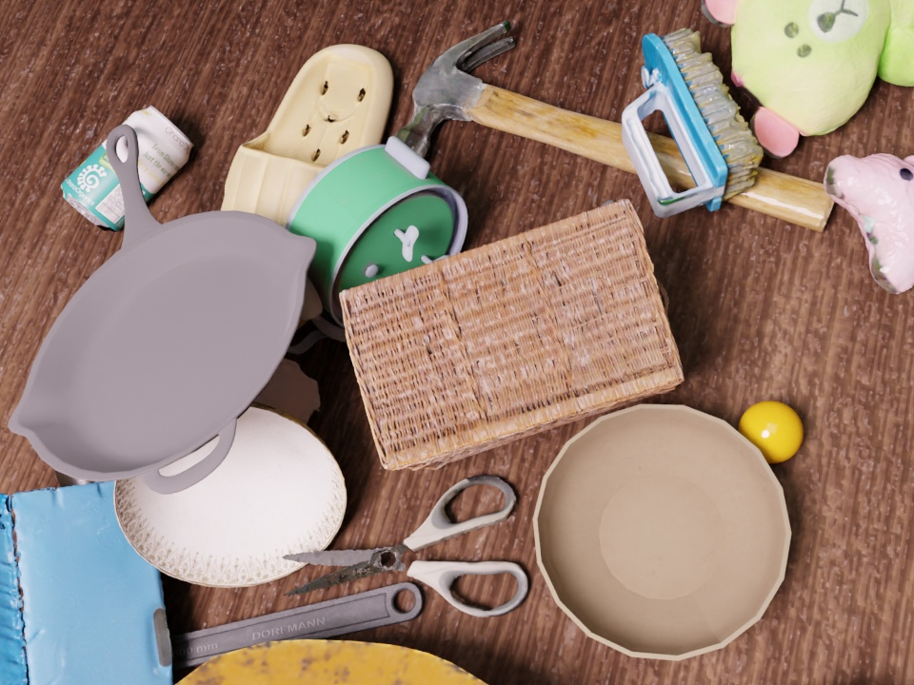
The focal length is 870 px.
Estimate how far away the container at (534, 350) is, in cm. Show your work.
Opposite edges: (357, 387), (658, 289)
Actual size ~ 20.3 cm
Size in the image = sqrt((658 - 357)**2 + (387 - 289)**2) = 317 px
Distance = focal length * actual size / size in the image = 870 * 20.3 / 317 = 55.7 cm
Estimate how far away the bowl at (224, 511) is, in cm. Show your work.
Opposite edges: (142, 558), (331, 452)
Actual size ~ 14.6 cm
Size in the image = sqrt((331 - 142)**2 + (558 - 452)**2) = 217 px
Distance = focal length * actual size / size in the image = 870 * 14.6 / 217 = 58.5 cm
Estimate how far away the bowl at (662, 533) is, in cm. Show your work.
Opposite edges: (533, 531), (790, 531)
Actual size ~ 16.1 cm
Size in the image = 790 - 533 = 257 px
Distance = focal length * actual size / size in the image = 870 * 16.1 / 257 = 54.5 cm
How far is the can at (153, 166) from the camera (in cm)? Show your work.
Opposite edges: (82, 215), (174, 124)
Actual size ~ 10.7 cm
Size in the image = sqrt((174 - 82)**2 + (215 - 124)**2) = 129 px
Distance = focal length * actual size / size in the image = 870 * 10.7 / 129 = 72.2 cm
